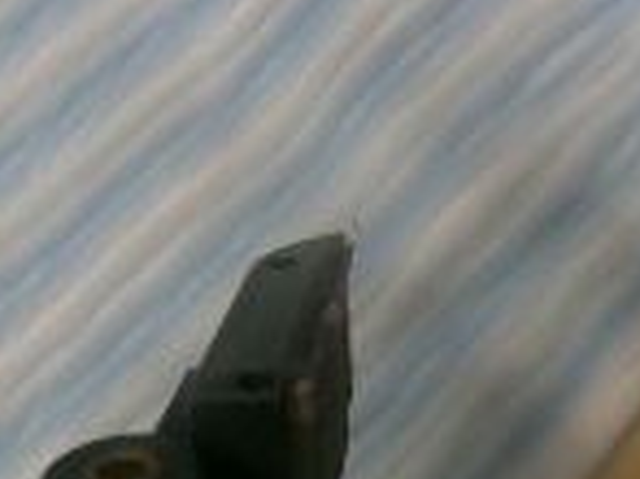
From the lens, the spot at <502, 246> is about 0.151 m away.
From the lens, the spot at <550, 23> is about 0.168 m away.
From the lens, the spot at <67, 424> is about 0.145 m away.
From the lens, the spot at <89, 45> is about 0.174 m away.
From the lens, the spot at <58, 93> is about 0.171 m away.
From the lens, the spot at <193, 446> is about 0.074 m away.
